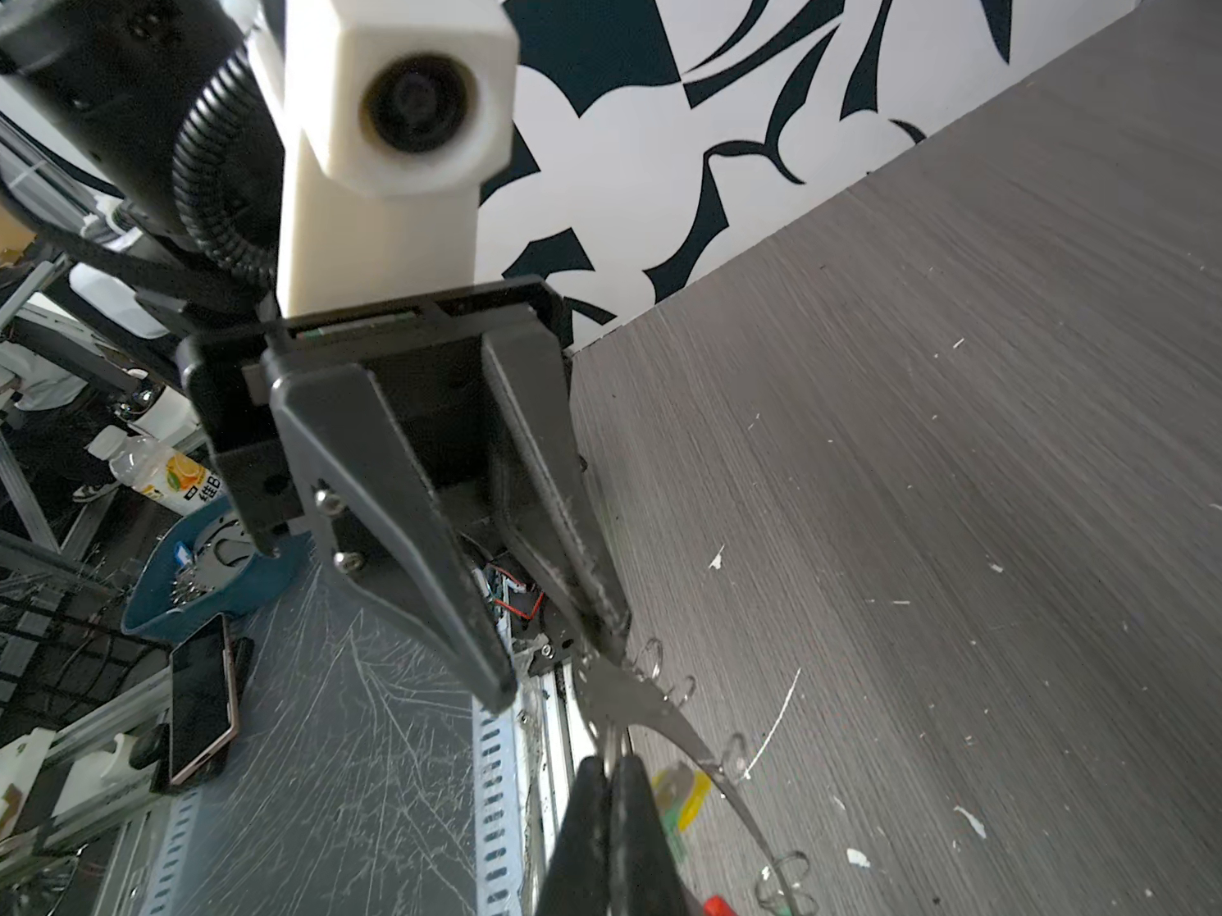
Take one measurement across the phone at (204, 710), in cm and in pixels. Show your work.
Actual size ≈ 16.2 cm
Edges: (203, 764), (206, 623)
Size in pixels = √((206 - 203)² + (764 - 623)²) = 141 px
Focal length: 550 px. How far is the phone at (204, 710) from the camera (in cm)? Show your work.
Depth = focal length · actual size / size in pixels = 550 · 16.2 / 141 = 63.2 cm
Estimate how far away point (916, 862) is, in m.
0.284
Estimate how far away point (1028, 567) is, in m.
0.329
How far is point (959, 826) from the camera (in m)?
0.283
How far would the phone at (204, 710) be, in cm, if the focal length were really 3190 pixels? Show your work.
Depth = focal length · actual size / size in pixels = 3190 · 16.2 / 141 = 366.5 cm
